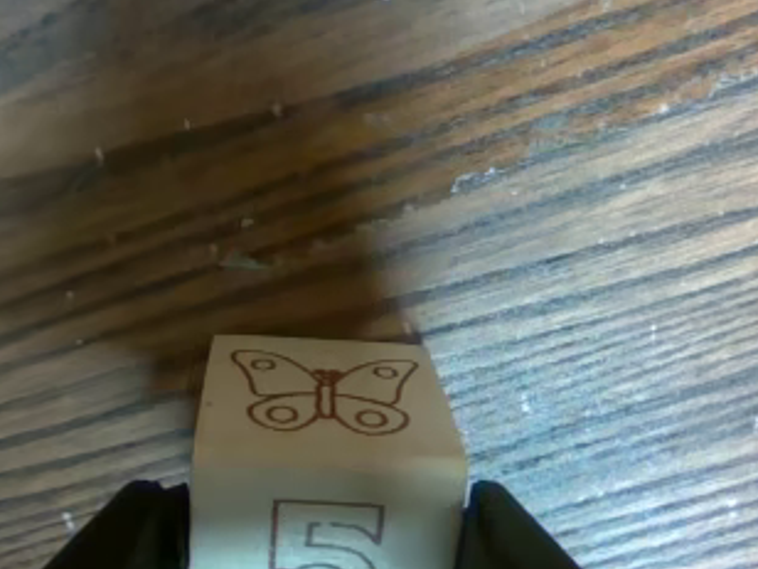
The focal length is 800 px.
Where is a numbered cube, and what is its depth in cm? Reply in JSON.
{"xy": [328, 484], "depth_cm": 8.7}
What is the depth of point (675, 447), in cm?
12.0
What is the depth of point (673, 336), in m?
0.114
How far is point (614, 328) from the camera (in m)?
0.114
